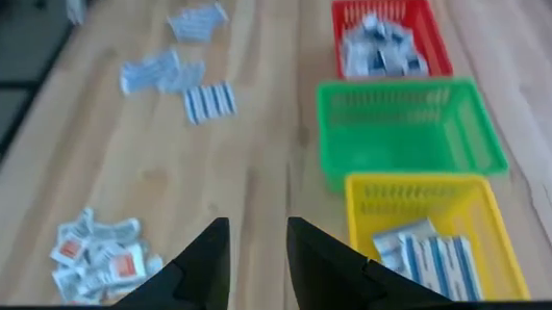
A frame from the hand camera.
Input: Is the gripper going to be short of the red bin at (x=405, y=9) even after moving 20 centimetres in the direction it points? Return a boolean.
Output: True
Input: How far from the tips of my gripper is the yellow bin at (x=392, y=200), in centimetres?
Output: About 23.8 centimetres
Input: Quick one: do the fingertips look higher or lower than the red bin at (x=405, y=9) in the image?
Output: Lower
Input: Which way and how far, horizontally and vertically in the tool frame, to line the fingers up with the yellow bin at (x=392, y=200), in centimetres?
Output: 13.2 centimetres to the right, 7.1 centimetres down
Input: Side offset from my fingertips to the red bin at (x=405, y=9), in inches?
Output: 8.2 inches to the right
